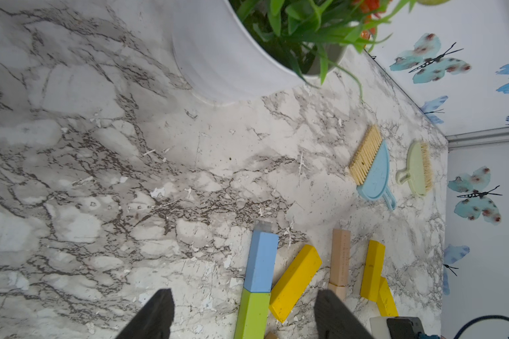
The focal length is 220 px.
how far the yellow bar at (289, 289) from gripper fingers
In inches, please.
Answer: roughly 7.8 inches
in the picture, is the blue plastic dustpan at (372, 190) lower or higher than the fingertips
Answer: higher
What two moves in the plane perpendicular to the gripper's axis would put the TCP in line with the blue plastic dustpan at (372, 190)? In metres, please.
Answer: 0.236 metres right and 0.120 metres down
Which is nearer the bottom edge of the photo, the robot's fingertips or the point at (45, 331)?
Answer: the point at (45, 331)
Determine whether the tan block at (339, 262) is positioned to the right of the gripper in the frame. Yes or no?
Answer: yes
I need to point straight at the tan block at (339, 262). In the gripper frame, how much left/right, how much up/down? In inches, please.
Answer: 5.6 inches right and 6.7 inches down
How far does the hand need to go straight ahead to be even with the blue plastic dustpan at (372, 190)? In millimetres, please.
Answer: roughly 284 millimetres
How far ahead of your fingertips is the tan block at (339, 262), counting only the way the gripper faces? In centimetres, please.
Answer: roughly 17.3 centimetres
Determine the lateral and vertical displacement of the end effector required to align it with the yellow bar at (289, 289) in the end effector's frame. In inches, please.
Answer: 2.2 inches right and 5.9 inches down
